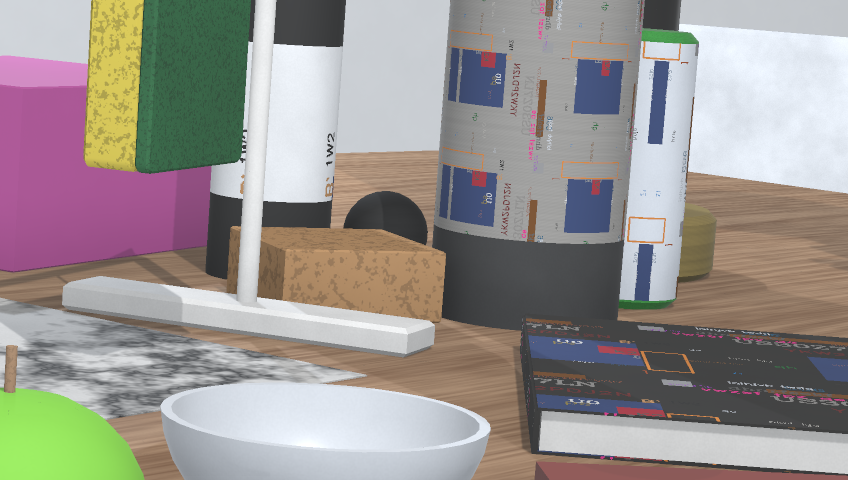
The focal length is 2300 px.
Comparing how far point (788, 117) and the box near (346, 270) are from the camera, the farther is point (788, 117).
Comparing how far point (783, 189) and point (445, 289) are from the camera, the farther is point (783, 189).
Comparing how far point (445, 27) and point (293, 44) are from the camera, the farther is point (445, 27).
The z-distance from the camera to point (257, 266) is 965 millimetres.
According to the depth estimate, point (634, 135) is 1094 millimetres from the camera.
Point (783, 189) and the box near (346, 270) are 873 millimetres apart.
